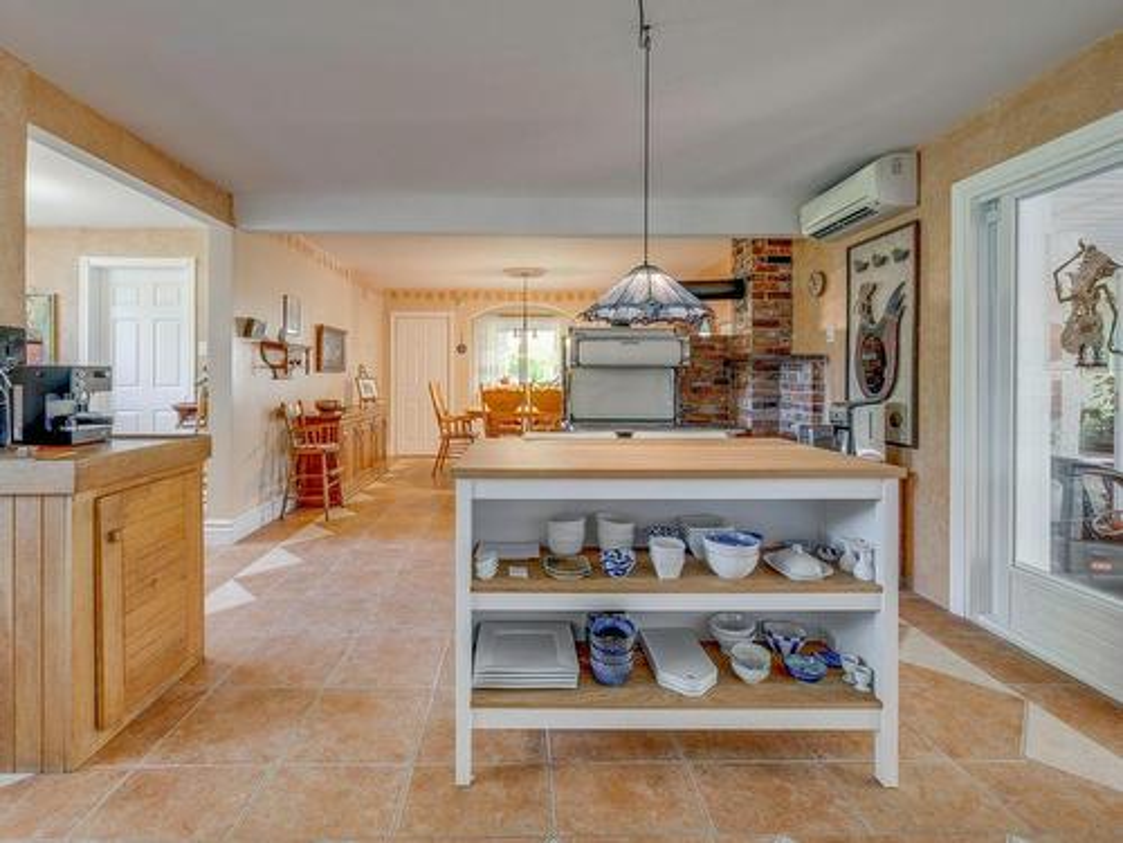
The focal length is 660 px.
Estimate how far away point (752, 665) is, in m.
1.86
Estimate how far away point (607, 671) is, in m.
1.81
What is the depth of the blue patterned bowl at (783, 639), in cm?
199.6
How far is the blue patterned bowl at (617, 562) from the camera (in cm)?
180.9
